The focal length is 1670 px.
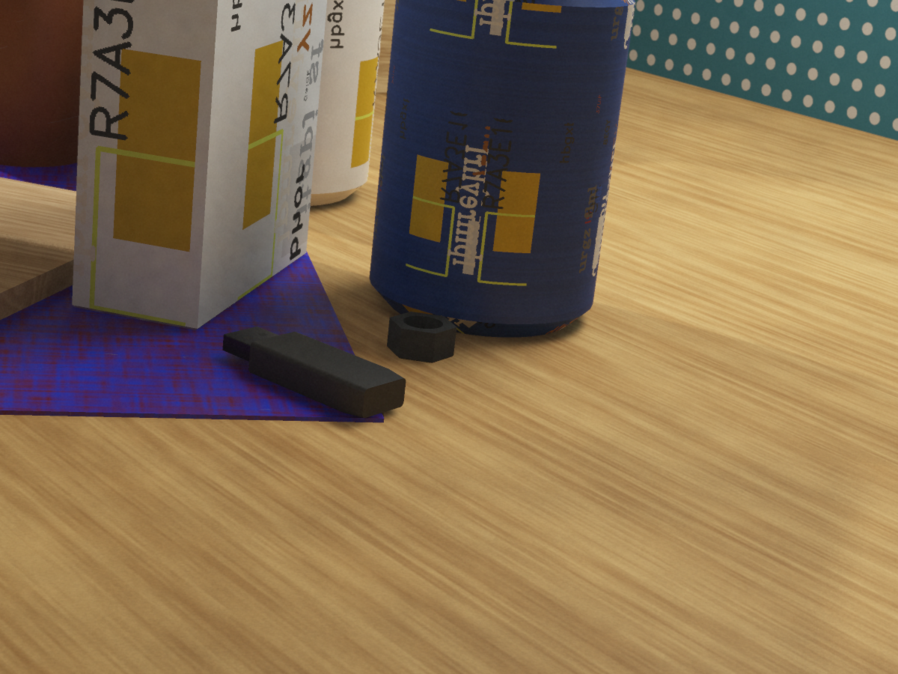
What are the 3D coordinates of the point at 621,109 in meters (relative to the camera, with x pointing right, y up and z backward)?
(0.087, 0.115, -0.847)

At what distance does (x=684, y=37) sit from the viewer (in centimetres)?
94.7

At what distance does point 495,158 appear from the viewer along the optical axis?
45.2cm

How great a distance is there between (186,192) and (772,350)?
177 millimetres

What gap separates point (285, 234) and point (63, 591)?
21.5cm

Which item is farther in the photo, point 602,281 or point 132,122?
point 602,281

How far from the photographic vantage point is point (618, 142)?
764 millimetres

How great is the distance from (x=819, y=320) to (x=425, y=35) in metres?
0.162

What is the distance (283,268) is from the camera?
0.509m

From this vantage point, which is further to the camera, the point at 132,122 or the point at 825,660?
the point at 132,122

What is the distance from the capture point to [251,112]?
458 millimetres

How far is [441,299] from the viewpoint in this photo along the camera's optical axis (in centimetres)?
46.6

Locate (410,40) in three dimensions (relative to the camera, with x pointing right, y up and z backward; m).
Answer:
(-0.011, 0.081, -0.457)

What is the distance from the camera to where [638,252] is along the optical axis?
58.1 cm

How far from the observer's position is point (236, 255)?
18.36 inches

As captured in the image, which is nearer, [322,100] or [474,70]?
[474,70]

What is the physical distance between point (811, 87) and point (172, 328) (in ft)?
1.727
